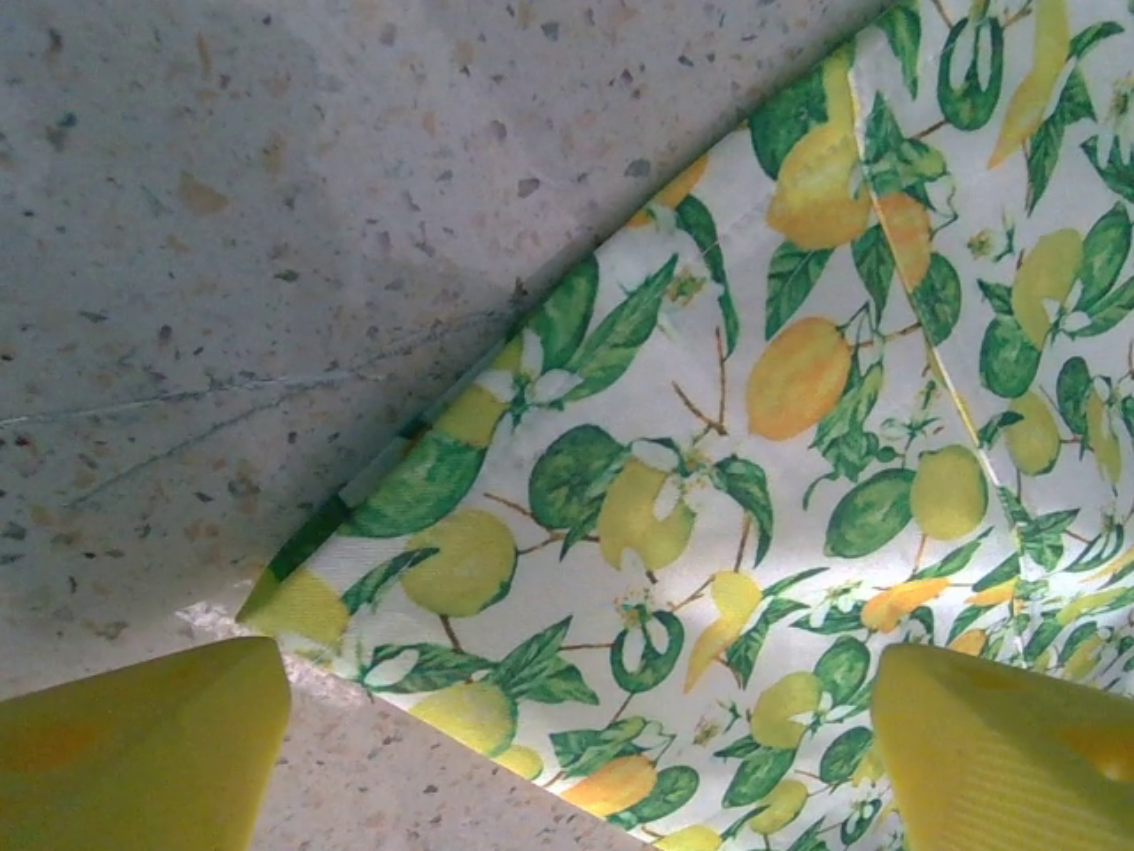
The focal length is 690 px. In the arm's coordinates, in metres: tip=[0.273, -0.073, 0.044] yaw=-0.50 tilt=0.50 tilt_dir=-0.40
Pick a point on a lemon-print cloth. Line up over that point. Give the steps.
Lemon-print cloth: at (808, 426)
Going straight down, the gripper lands at: (496, 567)
Gap right in the picture ≈ 0.066 m
Gap up in the picture ≈ 0.012 m
Picture right, in the arm's axes = (cos(yaw), sin(yaw)) = (cos(-0.50), sin(-0.50)) = (0.878, -0.479)
Picture up, in the arm's axes = (-sin(yaw), cos(yaw)) = (0.479, 0.878)
Move = gap right × picture right + gap up × picture up = 0.066 × (0.878, -0.479) + 0.012 × (0.479, 0.878) = (0.064, -0.021) m
New position = tip + move = (0.273, -0.073) + (0.064, -0.021) = (0.337, -0.094) m
Length of the move = √(0.064² + (-0.021)²) = 0.067 m
Lined up before moving (within 0.02 m)? 0.067 ≥ 0.02, so no
